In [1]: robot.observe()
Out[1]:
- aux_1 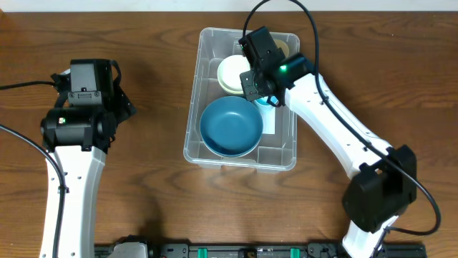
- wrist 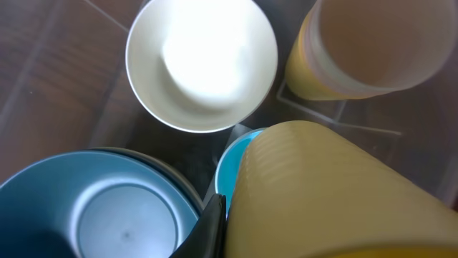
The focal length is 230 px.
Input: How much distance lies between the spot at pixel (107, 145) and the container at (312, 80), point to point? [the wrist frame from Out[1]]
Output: Around 218 millimetres.
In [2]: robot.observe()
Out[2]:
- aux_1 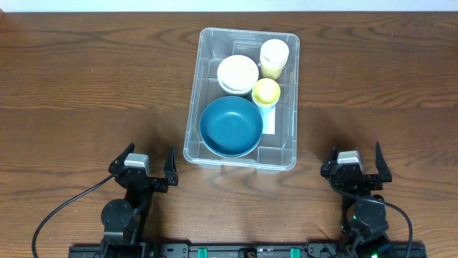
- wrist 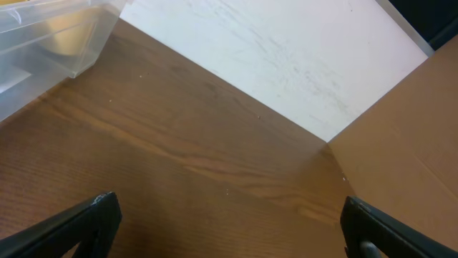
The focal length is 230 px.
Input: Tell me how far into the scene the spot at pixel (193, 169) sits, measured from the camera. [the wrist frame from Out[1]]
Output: Around 251 millimetres.
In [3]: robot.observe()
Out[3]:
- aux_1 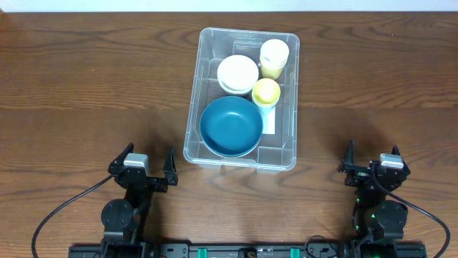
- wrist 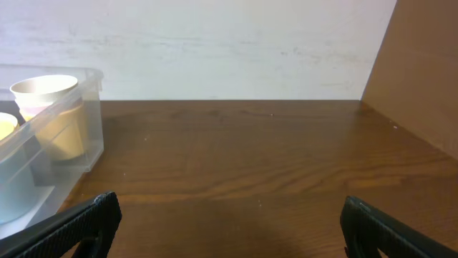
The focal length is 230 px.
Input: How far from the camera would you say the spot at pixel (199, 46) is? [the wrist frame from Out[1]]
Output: Around 219 millimetres.
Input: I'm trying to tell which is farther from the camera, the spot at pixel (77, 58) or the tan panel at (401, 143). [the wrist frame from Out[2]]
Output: The tan panel at (401, 143).
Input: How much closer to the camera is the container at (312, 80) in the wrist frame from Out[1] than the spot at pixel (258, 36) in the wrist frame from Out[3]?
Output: 395 millimetres.
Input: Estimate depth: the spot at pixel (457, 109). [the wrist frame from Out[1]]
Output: Around 256 millimetres.
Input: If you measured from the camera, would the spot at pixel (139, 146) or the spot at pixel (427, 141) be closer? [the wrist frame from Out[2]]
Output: The spot at pixel (139, 146).
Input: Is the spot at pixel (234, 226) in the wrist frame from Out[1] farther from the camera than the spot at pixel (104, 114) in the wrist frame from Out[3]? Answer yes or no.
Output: No.
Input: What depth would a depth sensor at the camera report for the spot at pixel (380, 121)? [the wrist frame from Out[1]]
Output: Around 256 millimetres.
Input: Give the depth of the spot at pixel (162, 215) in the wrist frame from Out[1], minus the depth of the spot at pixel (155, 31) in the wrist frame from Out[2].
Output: -319 millimetres.
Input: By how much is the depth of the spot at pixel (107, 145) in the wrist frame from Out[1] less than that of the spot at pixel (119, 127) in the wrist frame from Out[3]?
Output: 223 millimetres.
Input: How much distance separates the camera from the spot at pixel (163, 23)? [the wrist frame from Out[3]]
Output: Around 507 millimetres.
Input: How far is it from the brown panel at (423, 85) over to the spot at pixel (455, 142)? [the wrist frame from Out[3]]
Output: Around 137 millimetres.
